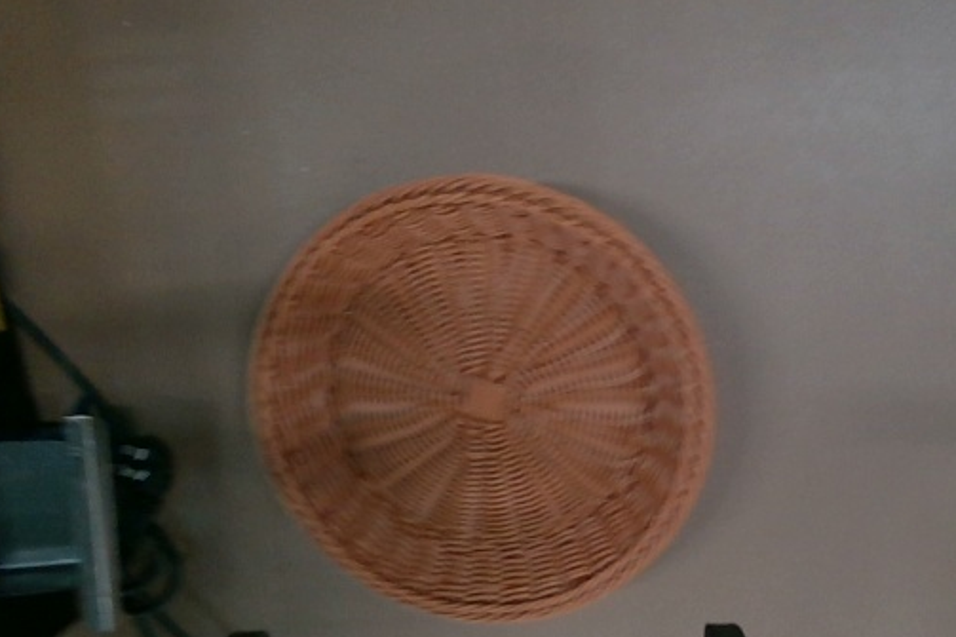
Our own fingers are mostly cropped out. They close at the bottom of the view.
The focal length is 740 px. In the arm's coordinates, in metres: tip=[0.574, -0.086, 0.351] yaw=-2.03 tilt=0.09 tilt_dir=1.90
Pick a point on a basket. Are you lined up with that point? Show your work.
Basket: pixel (481, 398)
Where the gripper would land: (599, 350)
Offset right in the picture ≈ -0.079 m
Offset up in the picture ≈ -0.034 m
Picture right, in the arm's axes = (cos(yaw), sin(yaw)) = (cos(-2.03), sin(-2.03)) = (-0.443, -0.896)
Picture up, in the arm's axes = (-sin(yaw), cos(yaw)) = (0.896, -0.443)
Move = offset right × picture right + offset up × picture up = -0.079 × (-0.443, -0.896) + (-0.034) × (0.896, -0.443) = (0.005, 0.086) m
Target = tip + move = (0.574, -0.086) + (0.005, 0.086) = (0.579, 0.000) m
Length of the move = √(0.005² + 0.086²) = 0.086 m
Lined up (within 0.02 m)? 0.086 ≥ 0.02, so no
